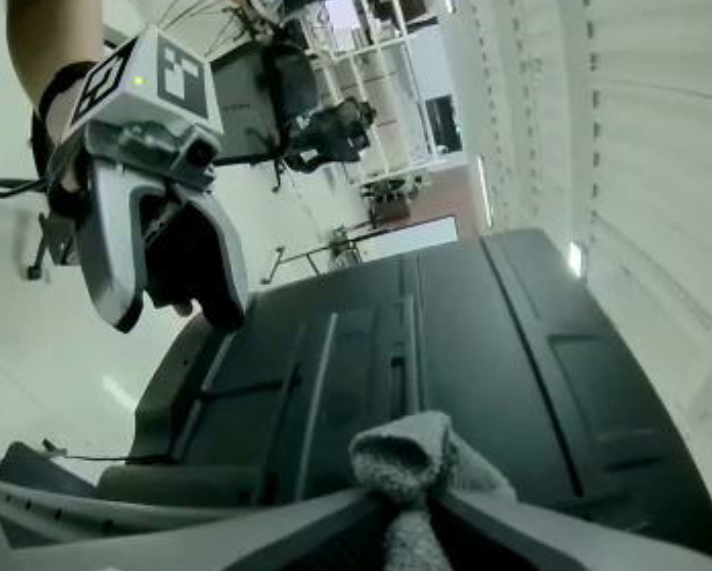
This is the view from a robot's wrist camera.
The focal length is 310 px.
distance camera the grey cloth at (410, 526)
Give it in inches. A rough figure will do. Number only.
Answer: 3
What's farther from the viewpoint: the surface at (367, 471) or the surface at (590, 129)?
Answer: surface at (590, 129)
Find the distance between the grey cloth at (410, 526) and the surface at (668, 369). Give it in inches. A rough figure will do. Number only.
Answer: 95
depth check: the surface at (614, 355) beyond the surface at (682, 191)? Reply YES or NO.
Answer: NO
